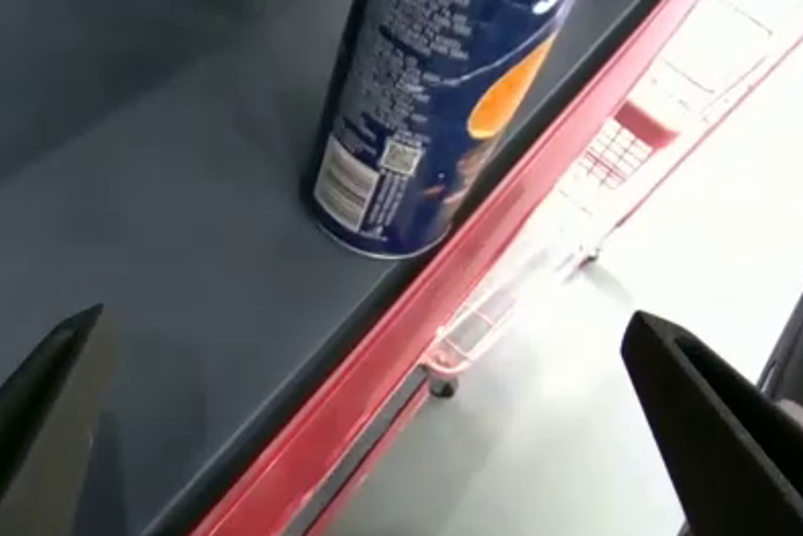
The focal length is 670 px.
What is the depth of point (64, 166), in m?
0.269
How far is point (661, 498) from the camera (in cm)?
136.2
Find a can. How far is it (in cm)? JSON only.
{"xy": [449, 41], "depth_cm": 19.0}
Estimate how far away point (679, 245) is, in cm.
172.8
